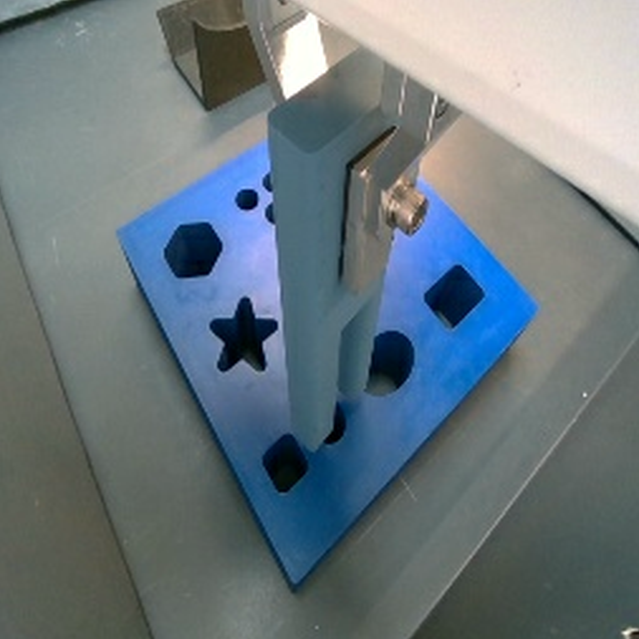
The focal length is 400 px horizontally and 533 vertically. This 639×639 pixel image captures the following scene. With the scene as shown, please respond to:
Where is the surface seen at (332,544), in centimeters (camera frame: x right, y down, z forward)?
(0.7, 9.4, 22.0)

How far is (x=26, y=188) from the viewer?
372 millimetres

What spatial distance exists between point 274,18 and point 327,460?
0.180 meters

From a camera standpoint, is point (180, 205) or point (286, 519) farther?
point (180, 205)

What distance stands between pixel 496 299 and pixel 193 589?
0.260 meters

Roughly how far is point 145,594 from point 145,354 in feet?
0.432

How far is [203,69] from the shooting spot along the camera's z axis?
0.405m

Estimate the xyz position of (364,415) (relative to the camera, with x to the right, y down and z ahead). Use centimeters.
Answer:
(2.9, 4.6, 25.3)

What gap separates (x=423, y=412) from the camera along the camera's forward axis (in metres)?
0.256

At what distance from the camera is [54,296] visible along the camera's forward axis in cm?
32.7

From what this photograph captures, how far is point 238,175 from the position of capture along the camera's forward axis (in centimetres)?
32.9

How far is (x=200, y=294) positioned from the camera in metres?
0.279

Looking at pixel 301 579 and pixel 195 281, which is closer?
pixel 301 579

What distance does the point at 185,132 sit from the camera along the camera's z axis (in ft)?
1.375

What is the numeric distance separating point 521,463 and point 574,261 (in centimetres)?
17.8

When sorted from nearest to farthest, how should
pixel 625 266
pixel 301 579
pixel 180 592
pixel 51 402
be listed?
pixel 301 579 < pixel 180 592 < pixel 51 402 < pixel 625 266

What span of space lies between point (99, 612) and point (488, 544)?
24.5 centimetres

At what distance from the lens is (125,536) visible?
0.258 m

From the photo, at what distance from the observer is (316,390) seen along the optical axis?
0.184 meters

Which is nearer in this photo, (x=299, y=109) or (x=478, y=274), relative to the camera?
(x=299, y=109)

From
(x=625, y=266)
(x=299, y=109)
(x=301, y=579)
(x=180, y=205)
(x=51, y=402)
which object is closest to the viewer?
(x=299, y=109)

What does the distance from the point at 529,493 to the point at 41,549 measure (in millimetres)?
313

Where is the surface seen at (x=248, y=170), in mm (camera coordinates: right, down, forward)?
(-59, -94, 332)
